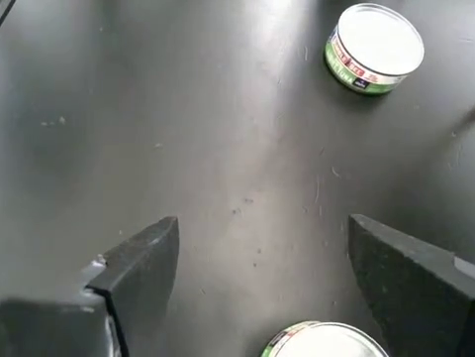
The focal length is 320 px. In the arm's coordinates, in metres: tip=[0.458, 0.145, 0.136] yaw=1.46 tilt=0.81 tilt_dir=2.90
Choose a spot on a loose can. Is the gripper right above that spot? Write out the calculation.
Loose can: at (319, 340)
Going straight down, the gripper lands at: (217, 283)
Gap right in the picture ~ 0.058 m
Gap up in the picture ~ -0.036 m
Picture right, in the arm's axes = (cos(yaw), sin(yaw)) = (cos(1.46), sin(1.46)) = (0.111, 0.994)
Picture up, in the arm's axes = (-sin(yaw), cos(yaw)) = (-0.994, 0.111)
Move = gap right * picture right + gap up * picture up = 0.058 * (0.111, 0.994) + (-0.036) * (-0.994, 0.111) = (0.042, 0.054) m
Goal = tip + move = (0.458, 0.145) + (0.042, 0.054) = (0.500, 0.199) m
Length of the move = sqrt(0.042**2 + 0.054**2) = 0.068 m
Lined up (within 0.02 m)? 0.068 >= 0.02, so no
